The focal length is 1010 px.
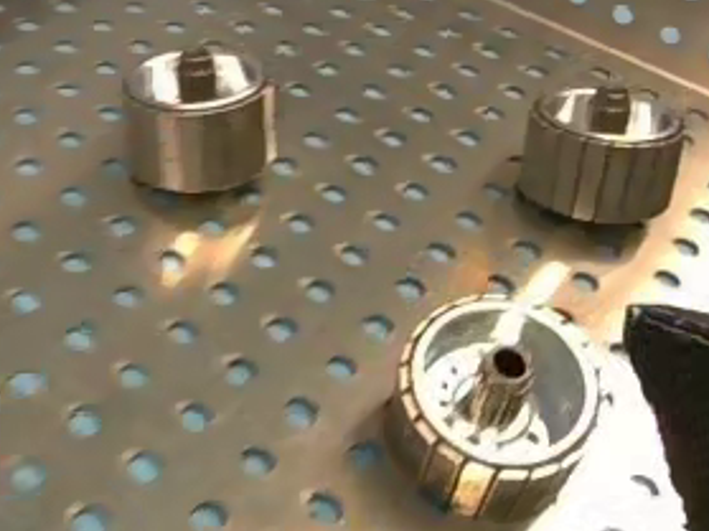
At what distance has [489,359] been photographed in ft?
0.623

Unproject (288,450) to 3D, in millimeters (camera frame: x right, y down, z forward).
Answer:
(-14, 37, 202)

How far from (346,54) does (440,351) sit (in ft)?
0.434

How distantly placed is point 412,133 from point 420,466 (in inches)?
4.43

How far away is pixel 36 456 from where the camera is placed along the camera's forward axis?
0.189 m

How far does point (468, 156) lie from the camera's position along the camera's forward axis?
0.910 feet

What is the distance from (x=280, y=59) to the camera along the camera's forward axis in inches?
11.54

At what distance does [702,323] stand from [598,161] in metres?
0.153

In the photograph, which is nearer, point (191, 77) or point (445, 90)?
point (191, 77)

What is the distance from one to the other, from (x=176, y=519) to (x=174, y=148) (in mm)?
90

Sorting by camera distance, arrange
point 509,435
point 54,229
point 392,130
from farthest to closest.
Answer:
point 392,130, point 54,229, point 509,435

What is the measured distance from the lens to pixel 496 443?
7.50 inches

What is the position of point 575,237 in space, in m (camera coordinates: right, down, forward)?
(0.055, -0.007, 0.263)

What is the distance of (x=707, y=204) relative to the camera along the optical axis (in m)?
0.279

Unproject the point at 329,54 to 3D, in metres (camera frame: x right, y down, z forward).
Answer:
(-0.008, -0.063, 0.299)

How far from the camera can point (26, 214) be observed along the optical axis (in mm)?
233

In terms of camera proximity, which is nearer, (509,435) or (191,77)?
(509,435)

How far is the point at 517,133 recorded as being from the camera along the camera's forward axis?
28.7cm

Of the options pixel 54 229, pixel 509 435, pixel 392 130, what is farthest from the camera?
pixel 392 130

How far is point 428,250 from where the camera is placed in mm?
250

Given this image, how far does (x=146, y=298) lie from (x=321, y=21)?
0.127 meters

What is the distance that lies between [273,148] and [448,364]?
84mm

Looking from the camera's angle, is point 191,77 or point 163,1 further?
point 163,1
